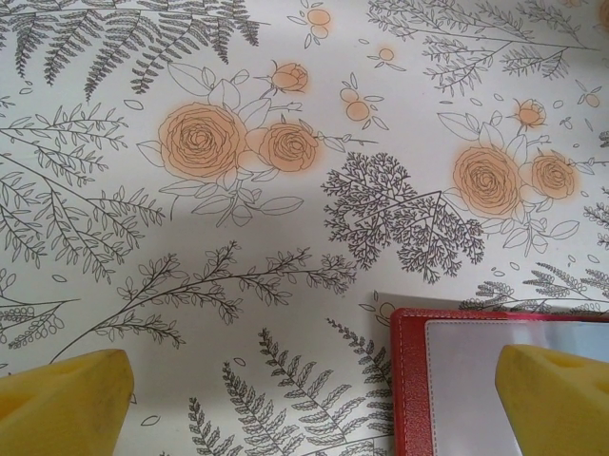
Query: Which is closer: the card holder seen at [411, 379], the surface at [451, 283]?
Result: card holder seen at [411, 379]
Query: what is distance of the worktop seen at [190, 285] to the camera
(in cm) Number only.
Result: 15.6
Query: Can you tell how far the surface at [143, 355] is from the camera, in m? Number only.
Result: 0.146
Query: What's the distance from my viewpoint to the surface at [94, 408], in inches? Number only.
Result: 3.1
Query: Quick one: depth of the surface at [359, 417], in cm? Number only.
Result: 15.4
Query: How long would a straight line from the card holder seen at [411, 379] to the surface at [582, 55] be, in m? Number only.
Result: 0.232
